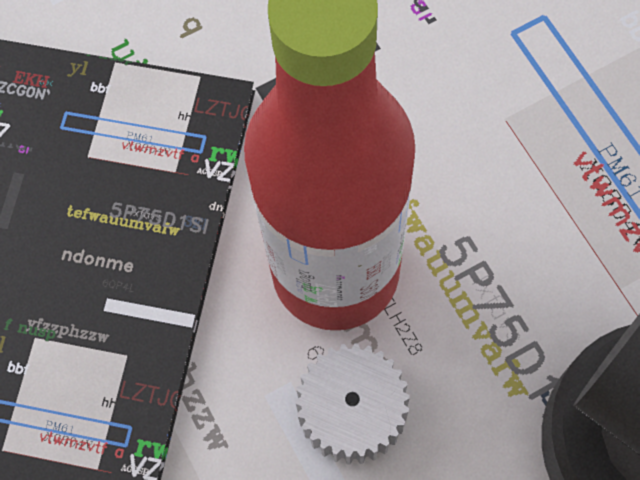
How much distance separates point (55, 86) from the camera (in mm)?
543

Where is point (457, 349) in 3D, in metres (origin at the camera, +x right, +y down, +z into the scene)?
(0.062, 0.050, 0.504)

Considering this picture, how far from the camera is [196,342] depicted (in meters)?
0.509

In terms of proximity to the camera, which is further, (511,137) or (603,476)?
(511,137)

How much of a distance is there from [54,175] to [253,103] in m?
0.102

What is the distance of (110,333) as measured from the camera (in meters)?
0.501

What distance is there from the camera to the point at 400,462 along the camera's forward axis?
0.488 metres

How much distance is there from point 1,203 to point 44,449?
0.119m

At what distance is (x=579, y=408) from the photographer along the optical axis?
38.2cm

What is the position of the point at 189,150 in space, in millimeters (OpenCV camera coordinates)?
(-62, -43, 529)

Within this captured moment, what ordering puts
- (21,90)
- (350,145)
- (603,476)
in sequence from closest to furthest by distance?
(350,145), (603,476), (21,90)

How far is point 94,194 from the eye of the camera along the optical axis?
1.717 feet

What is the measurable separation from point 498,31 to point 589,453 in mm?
219

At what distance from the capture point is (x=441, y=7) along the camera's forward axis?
22.15 inches

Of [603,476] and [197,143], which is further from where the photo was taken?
[197,143]

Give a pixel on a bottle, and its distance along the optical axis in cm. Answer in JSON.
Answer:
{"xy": [330, 165], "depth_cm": 35.4}

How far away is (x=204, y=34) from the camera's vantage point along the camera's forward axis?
561 mm

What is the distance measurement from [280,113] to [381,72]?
0.696ft
